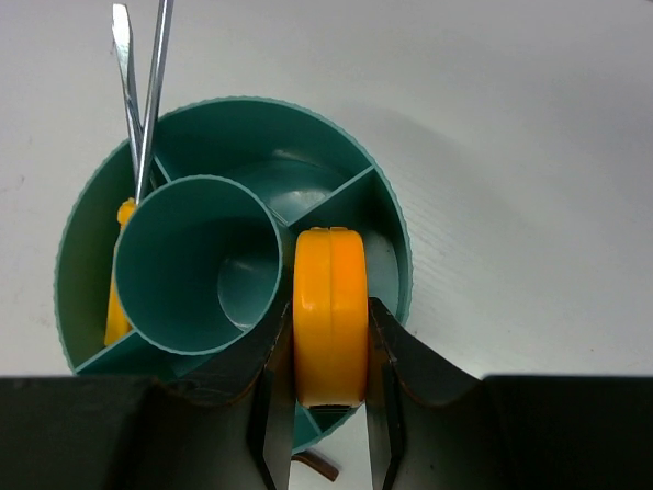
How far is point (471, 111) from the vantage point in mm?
268

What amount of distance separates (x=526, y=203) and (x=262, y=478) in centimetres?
23.1

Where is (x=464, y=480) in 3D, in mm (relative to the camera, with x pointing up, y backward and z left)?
(-24, -43, -14)

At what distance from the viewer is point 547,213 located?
251 millimetres

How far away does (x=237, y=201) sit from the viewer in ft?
0.549

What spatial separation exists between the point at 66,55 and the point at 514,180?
325 millimetres

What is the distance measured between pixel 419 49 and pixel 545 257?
0.153 metres

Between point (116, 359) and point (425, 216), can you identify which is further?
point (425, 216)

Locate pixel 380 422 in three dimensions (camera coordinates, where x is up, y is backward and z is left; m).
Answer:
(-0.037, -0.089, -0.011)

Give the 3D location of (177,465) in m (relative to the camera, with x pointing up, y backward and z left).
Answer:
(-0.023, -0.044, 0.015)

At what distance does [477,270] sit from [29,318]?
0.944ft

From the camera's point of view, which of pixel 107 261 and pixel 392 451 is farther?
pixel 107 261

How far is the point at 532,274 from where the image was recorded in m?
0.247

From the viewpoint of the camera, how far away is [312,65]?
28.8cm

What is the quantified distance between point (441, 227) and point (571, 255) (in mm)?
75

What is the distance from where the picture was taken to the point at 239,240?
8.01 inches

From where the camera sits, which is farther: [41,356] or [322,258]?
[41,356]

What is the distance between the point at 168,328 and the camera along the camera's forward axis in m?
0.161

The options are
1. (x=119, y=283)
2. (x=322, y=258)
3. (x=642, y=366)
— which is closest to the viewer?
(x=322, y=258)

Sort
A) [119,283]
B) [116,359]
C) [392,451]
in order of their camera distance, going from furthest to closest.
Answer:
[116,359] → [119,283] → [392,451]

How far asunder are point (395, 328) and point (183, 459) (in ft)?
0.230

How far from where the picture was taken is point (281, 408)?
0.096 metres

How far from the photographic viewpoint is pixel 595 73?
262mm
